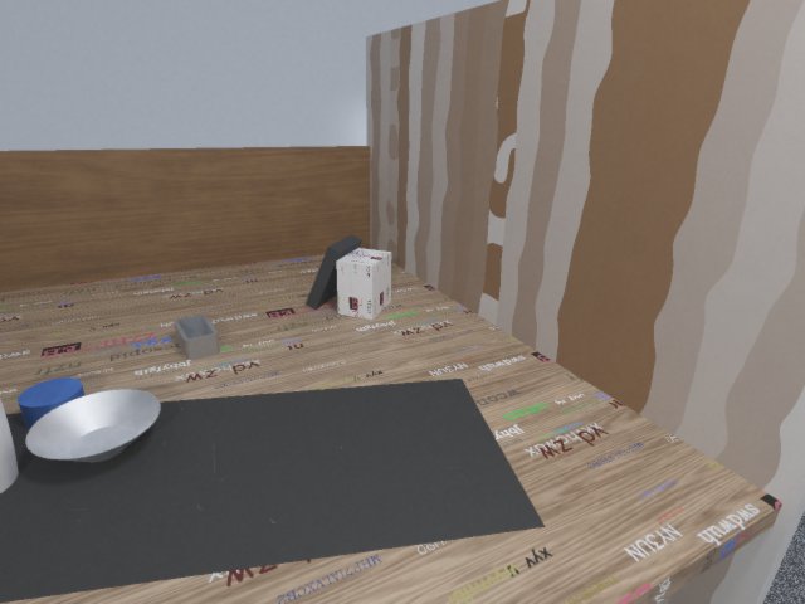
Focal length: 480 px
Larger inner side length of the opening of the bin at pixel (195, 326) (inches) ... 2.7 in
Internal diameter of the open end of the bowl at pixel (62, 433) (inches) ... 4.1 in
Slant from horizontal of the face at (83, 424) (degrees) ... 43 degrees
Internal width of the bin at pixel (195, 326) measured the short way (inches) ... 1.3 in
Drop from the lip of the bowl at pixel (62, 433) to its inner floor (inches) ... 1.0 in
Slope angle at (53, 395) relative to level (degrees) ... 1 degree
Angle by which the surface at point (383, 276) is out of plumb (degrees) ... 0 degrees
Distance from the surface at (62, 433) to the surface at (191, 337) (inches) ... 9.0 in
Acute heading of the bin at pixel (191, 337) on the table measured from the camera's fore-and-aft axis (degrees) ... 35 degrees
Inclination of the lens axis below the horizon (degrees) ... 22 degrees
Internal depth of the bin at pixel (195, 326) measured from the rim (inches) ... 0.9 in
